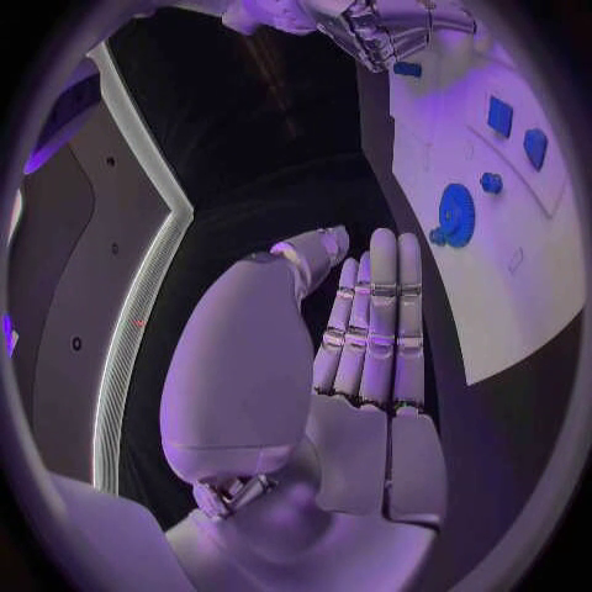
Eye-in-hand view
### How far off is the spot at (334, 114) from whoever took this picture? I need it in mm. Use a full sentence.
The spot at (334, 114) lies at roughly 680 millimetres from the camera.

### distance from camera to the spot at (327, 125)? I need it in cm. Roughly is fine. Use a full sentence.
The range from the camera to the spot at (327, 125) is 73 centimetres.

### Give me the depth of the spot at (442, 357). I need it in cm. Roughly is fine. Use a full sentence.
The spot at (442, 357) lies at roughly 21 centimetres from the camera.

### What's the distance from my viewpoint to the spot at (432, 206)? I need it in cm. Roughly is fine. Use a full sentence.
In this image, the depth of the spot at (432, 206) is roughly 20 centimetres.

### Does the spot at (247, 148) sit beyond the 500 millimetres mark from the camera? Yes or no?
yes

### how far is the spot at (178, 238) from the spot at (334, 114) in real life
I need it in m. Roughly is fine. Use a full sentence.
The spot at (178, 238) lies at a distance from the spot at (334, 114) of about 1.41 metres.

